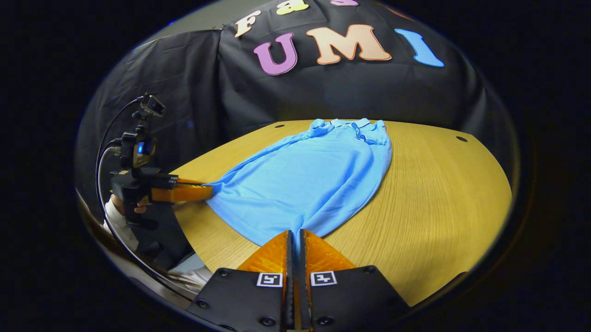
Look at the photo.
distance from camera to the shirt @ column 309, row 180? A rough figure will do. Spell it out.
Twenty-seven centimetres
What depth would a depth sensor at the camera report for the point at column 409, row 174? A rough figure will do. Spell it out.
Twenty-three centimetres
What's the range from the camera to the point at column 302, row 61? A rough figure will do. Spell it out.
Fifty-five centimetres
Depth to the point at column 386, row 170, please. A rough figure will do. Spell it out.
Twenty-six centimetres
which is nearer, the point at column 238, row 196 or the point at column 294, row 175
The point at column 238, row 196
